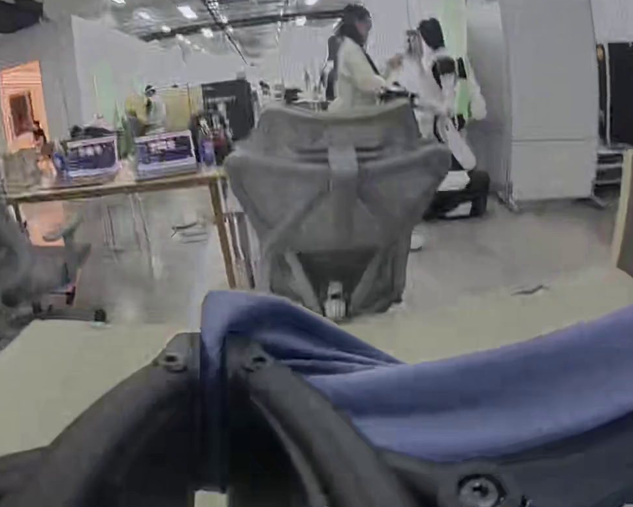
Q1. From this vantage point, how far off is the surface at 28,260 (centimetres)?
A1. 115.8 centimetres

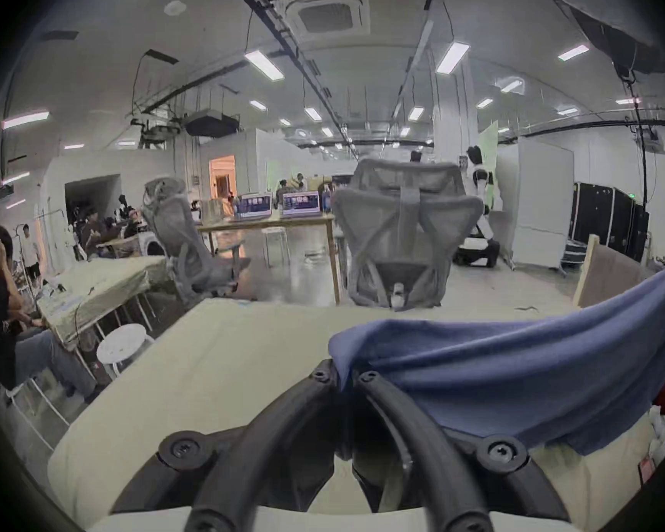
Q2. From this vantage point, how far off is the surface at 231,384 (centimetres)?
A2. 51.4 centimetres

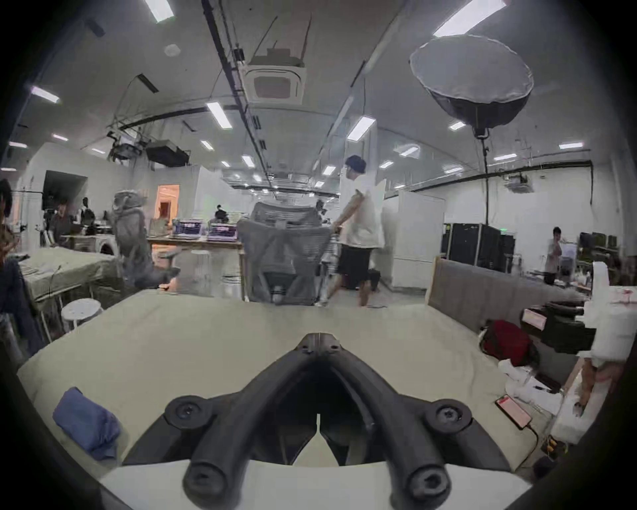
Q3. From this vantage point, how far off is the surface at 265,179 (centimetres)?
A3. 784.4 centimetres

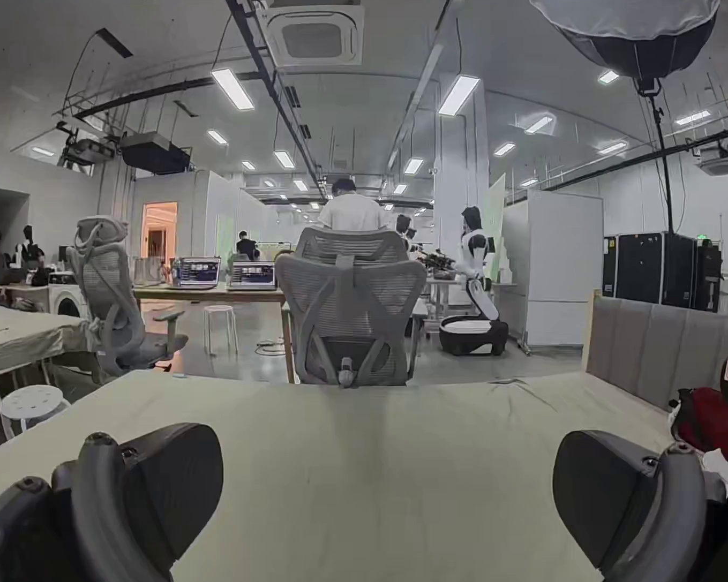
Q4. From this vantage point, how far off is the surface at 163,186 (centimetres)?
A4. 610.7 centimetres

